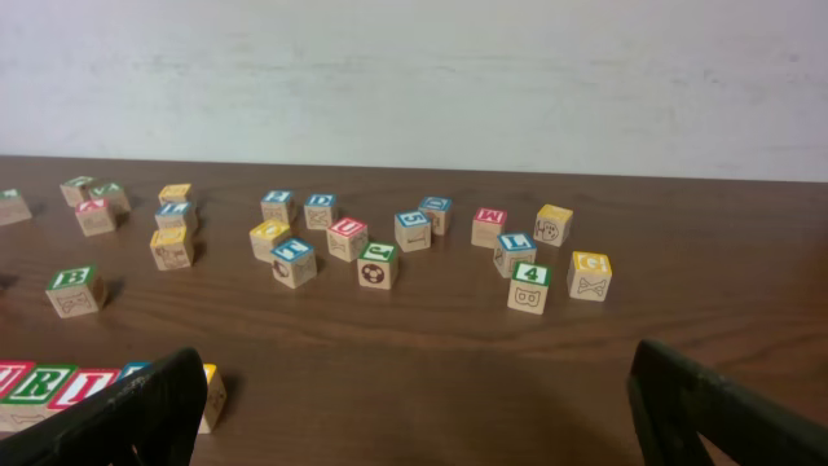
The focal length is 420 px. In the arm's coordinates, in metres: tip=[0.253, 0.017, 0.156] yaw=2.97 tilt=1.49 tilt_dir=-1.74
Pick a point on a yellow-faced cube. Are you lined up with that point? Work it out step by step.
Yellow-faced cube: pixel (553, 221)
Going straight down, the gripper lands: below the picture
Gap right in the picture ≈ 0.146 m
Gap up in the picture ≈ 0.324 m
Picture right, in the arm's axes = (cos(yaw), sin(yaw)) = (cos(2.97), sin(2.97)) = (-0.985, 0.171)
Picture up, in the arm's axes = (-sin(yaw), cos(yaw)) = (-0.171, -0.985)
Move = gap right × picture right + gap up × picture up = 0.146 × (-0.985, 0.171) + 0.324 × (-0.171, -0.985) = (-0.199, -0.294) m
Target = tip + move = (0.253, 0.017) + (-0.199, -0.294) = (0.054, -0.277) m
Distance to move = √((-0.199)² + (-0.294)²) = 0.355 m
Lined up (within 0.02 m)? 0.355 ≥ 0.02, so no
